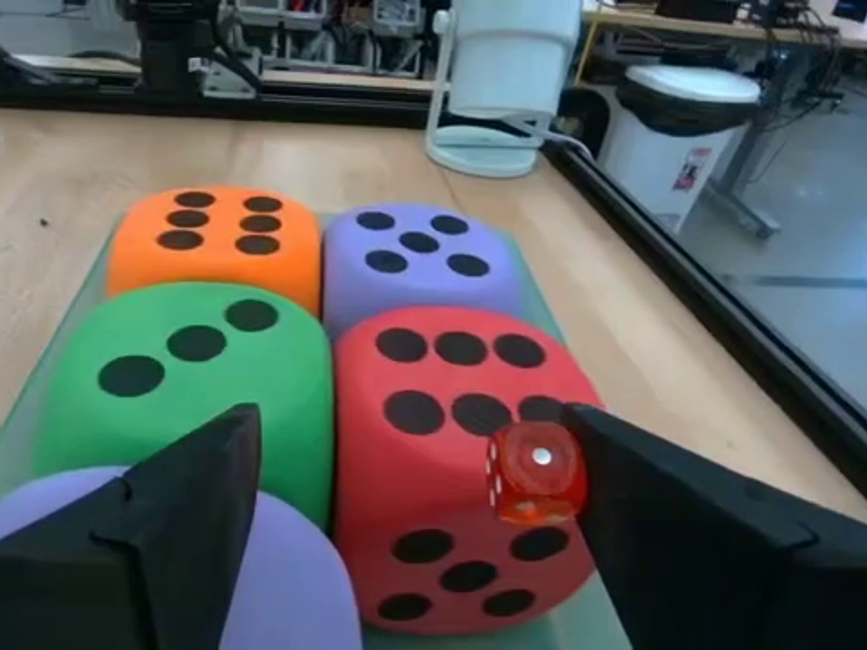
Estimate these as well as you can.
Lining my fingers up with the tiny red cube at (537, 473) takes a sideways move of 0.019 meters right.
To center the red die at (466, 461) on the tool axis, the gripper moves 0.018 meters right and 0.025 meters down.
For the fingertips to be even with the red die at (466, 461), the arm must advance 0.029 meters.
